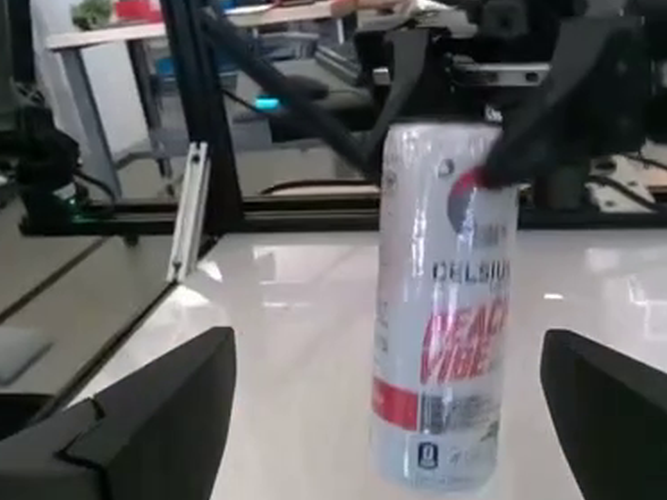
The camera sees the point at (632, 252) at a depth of 20 inches.
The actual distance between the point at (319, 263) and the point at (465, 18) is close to 13 inches.
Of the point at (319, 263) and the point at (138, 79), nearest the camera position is the point at (319, 263).
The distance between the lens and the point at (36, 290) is 93 inches.
